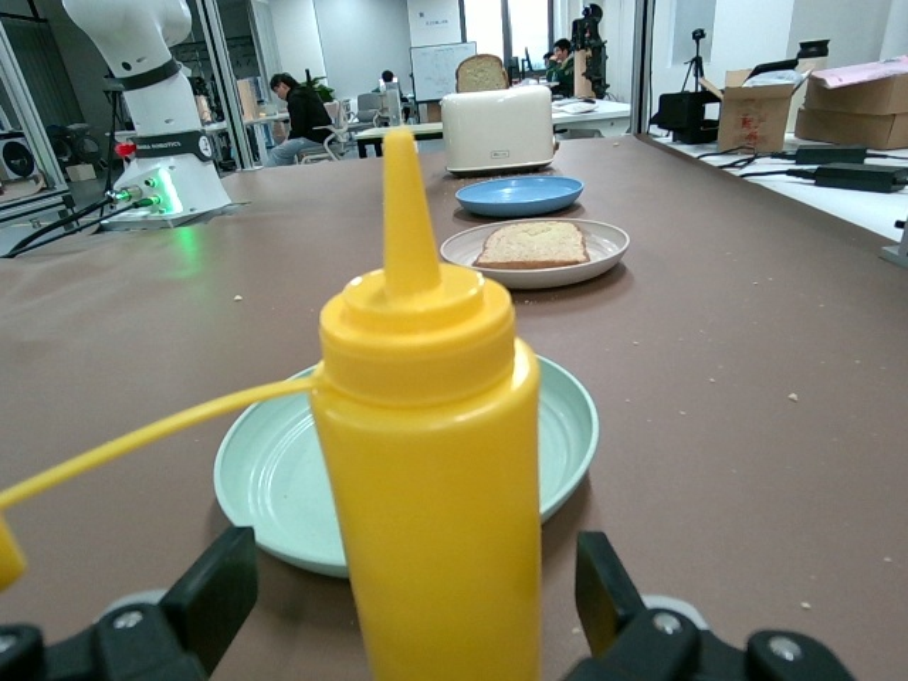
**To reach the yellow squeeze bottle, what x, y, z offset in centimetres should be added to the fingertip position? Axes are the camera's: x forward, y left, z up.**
-7.2, -0.6, 5.3

